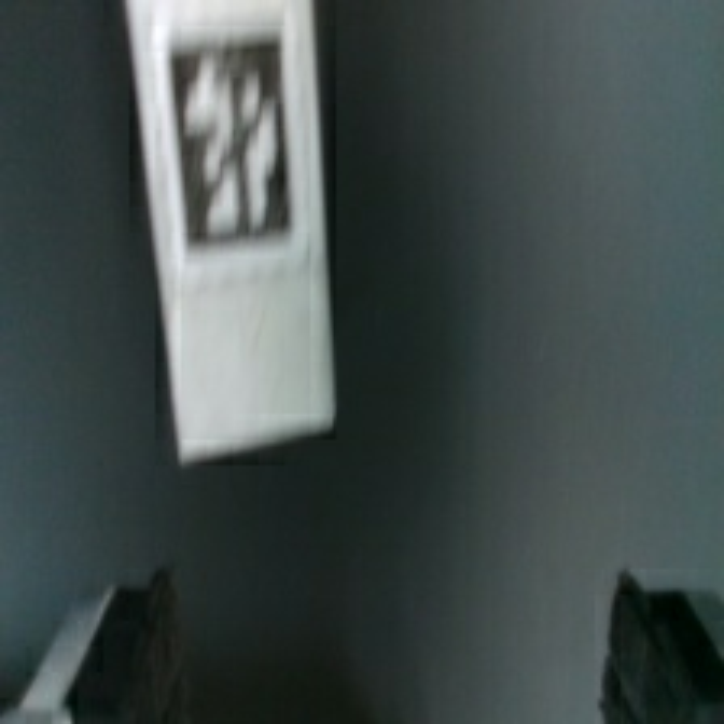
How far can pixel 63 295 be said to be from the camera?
0.400ft

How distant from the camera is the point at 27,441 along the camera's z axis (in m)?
0.127

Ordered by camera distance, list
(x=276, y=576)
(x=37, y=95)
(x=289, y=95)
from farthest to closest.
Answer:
1. (x=276, y=576)
2. (x=37, y=95)
3. (x=289, y=95)

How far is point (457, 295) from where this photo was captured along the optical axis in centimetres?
13.1

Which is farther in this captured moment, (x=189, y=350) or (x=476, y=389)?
(x=476, y=389)

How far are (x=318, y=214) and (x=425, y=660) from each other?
0.289 feet

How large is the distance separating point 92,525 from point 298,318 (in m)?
0.074

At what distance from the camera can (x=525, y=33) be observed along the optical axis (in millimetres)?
123

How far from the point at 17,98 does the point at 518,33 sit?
0.115 m

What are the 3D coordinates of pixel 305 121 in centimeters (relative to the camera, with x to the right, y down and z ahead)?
(-1.1, -2.4, 9.1)

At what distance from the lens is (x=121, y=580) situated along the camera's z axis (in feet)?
0.442

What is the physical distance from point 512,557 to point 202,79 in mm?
108

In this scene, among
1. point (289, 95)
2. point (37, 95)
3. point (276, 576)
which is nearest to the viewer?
point (289, 95)

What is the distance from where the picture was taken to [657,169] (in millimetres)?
131

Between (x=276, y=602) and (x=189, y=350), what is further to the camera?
(x=276, y=602)

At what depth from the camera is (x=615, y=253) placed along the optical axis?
13.4 cm

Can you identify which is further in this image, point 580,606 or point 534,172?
point 580,606

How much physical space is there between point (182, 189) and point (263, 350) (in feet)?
0.071

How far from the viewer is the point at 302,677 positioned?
0.475ft

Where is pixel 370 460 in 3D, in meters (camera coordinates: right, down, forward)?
(0.001, 0.016, 0.136)

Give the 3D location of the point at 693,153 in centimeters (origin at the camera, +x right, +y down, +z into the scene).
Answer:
(8.4, -2.9, 13.2)

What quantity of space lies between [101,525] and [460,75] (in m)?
0.110

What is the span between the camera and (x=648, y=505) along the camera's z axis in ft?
0.482
